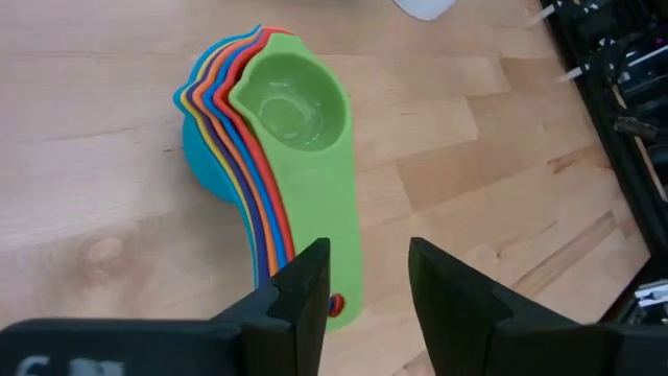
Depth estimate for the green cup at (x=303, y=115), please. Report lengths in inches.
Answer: 6.9
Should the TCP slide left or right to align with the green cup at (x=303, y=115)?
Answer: left
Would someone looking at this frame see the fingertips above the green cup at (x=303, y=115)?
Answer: no
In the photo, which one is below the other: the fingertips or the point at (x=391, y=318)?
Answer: the point at (x=391, y=318)
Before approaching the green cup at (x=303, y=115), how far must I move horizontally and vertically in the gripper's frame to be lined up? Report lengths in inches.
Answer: left 1.1, up 1.3
